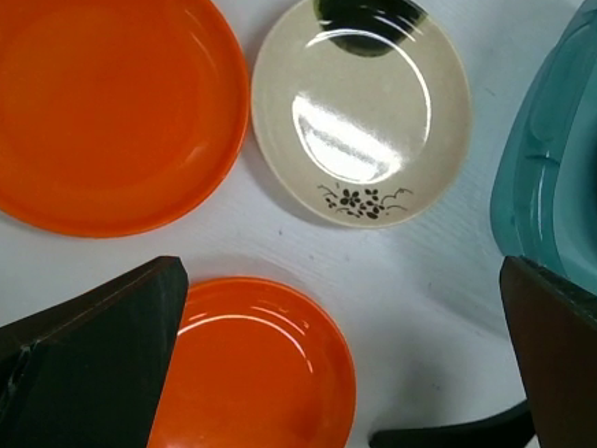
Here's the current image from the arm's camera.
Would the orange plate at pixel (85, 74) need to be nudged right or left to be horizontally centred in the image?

right

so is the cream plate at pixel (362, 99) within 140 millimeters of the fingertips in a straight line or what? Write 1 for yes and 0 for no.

0

